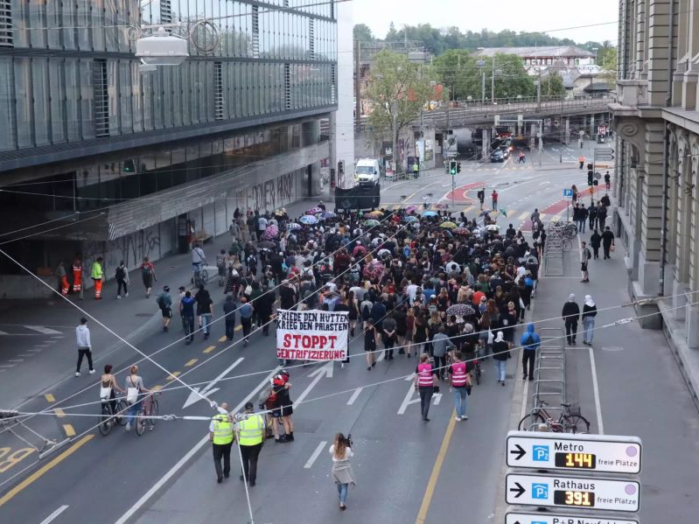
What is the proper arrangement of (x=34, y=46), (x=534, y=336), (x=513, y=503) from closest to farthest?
(x=513, y=503) → (x=534, y=336) → (x=34, y=46)

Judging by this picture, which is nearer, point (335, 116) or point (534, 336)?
point (534, 336)

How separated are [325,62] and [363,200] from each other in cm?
1673

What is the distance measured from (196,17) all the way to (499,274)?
1952 centimetres

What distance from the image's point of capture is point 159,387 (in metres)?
26.3

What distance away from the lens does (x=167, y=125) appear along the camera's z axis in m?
41.4

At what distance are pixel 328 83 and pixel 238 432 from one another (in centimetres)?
5344

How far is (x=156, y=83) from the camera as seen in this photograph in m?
40.0

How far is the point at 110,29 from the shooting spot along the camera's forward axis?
118ft

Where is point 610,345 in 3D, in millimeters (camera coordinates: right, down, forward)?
(7236, 2307, 30391)

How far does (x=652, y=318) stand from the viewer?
3243 centimetres

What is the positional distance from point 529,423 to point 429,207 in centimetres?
4218

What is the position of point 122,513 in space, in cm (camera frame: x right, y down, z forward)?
(-373, 414, 1817)

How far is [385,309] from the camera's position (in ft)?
94.8

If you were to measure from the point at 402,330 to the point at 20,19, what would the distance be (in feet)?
43.1

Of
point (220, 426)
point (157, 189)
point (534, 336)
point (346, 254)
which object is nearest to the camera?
point (220, 426)

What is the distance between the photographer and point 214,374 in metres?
27.2

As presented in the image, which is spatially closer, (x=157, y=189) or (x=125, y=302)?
(x=125, y=302)

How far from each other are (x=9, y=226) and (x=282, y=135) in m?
30.6

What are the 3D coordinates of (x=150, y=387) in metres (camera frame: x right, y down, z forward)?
(-4.72, 3.00, 26.22)

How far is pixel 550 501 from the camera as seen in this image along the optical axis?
1092cm

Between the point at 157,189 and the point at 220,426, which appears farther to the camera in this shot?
the point at 157,189

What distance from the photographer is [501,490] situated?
18.9 m
